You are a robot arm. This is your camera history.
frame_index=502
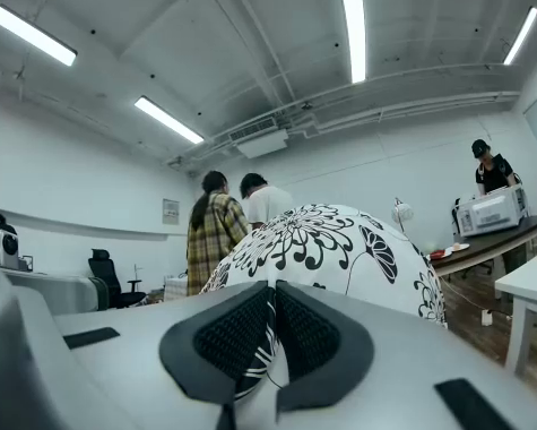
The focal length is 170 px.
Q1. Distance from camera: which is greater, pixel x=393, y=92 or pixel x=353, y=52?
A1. pixel x=393, y=92

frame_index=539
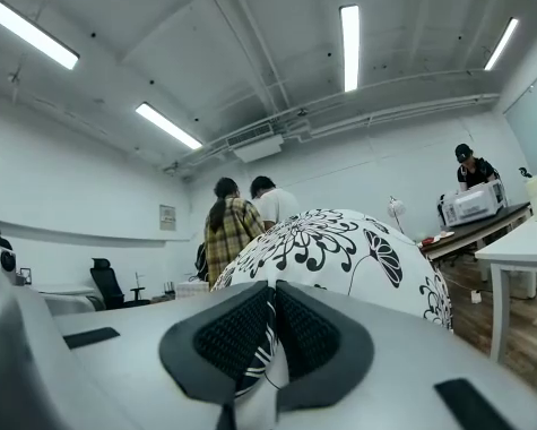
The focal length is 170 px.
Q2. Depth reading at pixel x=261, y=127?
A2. 2.65 m

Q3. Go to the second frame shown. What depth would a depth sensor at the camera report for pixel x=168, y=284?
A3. 3.14 m

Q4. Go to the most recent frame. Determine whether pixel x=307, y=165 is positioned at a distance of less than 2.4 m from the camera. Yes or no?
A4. no

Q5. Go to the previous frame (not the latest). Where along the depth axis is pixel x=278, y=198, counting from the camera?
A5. 1.35 m

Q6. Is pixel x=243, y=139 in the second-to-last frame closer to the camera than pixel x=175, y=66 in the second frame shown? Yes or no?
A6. no

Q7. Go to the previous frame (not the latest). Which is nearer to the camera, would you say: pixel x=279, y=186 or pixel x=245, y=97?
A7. pixel x=245, y=97

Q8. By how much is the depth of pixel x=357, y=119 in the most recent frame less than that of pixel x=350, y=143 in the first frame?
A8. 0.39 m

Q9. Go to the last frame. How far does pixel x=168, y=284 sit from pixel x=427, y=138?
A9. 5.96 m

